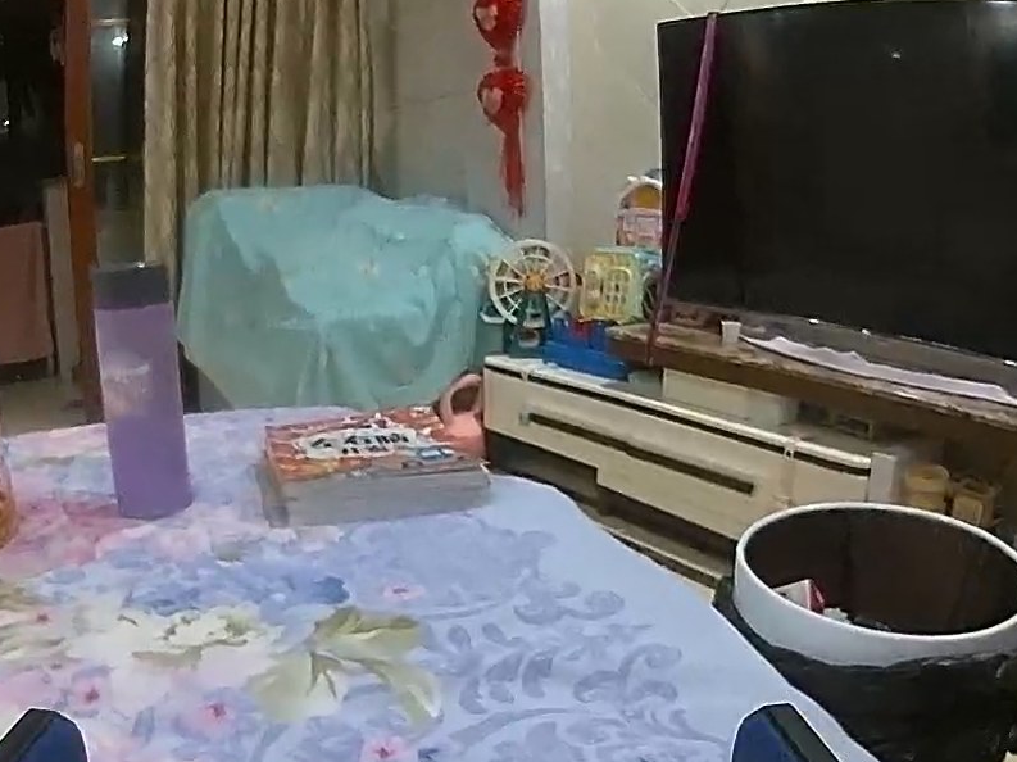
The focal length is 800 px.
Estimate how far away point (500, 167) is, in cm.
227.2
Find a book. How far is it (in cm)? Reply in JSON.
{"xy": [344, 468], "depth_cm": 58.9}
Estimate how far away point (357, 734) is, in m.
0.330
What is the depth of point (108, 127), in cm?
252.6
